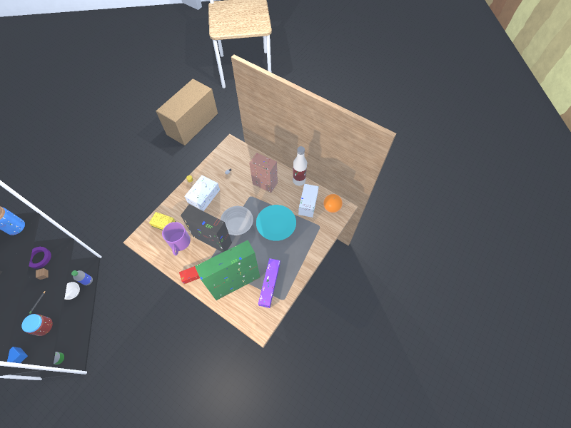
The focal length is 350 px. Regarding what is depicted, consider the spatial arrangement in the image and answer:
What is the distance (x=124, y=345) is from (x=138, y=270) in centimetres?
43.0

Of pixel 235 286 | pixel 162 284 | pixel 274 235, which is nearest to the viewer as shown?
pixel 235 286

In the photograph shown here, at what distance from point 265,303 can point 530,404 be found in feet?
5.085

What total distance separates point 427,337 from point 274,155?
4.323ft

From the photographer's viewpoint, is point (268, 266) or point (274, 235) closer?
point (268, 266)

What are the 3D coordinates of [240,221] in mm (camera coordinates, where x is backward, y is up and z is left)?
(-1516, -33, 195)

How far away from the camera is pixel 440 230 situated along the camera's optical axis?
2.234 metres

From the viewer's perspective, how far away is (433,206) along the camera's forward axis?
2316mm

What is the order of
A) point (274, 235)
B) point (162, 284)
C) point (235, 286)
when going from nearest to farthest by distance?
point (235, 286), point (274, 235), point (162, 284)

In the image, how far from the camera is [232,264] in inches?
44.91

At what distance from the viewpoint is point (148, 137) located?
102.02 inches

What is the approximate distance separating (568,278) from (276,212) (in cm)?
186.9

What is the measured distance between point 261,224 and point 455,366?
1328 mm

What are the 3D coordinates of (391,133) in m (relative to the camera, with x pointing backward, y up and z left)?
(-1.271, 0.294, -0.388)

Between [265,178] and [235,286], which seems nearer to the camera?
[235,286]

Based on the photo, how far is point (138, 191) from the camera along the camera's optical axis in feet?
7.785

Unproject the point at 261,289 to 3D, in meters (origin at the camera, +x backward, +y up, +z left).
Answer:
(-1.381, -0.300, 0.095)

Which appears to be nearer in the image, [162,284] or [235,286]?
[235,286]

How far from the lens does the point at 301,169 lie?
1.490m

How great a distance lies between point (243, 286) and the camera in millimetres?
1383

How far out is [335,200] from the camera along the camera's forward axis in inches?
58.33

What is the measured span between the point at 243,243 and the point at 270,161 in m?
0.440

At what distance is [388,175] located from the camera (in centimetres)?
243.3
